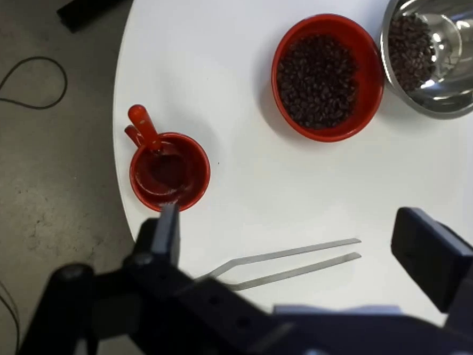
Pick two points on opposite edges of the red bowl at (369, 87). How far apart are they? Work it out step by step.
Physical span ≈ 15.8 cm
Edges: (307, 18), (347, 138)
Apparent span = √((347 - 307)² + (138 - 18)²) = 126 px
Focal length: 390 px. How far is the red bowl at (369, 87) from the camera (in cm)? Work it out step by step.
Distance from the camera = focal length × physical span / apparent span = 390 × 15.8 / 126 = 48.9 cm
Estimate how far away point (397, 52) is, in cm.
56.3
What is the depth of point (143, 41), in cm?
49.9
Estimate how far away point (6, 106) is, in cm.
114.6
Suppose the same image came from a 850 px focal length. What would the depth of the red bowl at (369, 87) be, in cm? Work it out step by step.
Distance from the camera = focal length × physical span / apparent span = 850 × 15.8 / 126 = 106.6 cm
